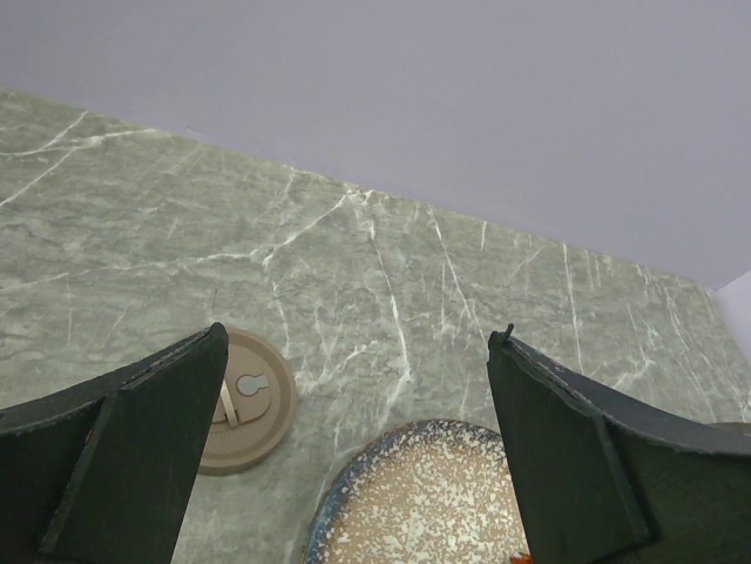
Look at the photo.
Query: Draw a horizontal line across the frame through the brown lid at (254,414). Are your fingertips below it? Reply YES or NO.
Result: NO
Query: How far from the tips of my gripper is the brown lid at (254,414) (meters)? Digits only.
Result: 0.240
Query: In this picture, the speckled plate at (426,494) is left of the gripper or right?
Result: right
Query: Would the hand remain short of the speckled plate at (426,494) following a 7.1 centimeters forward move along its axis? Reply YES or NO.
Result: NO
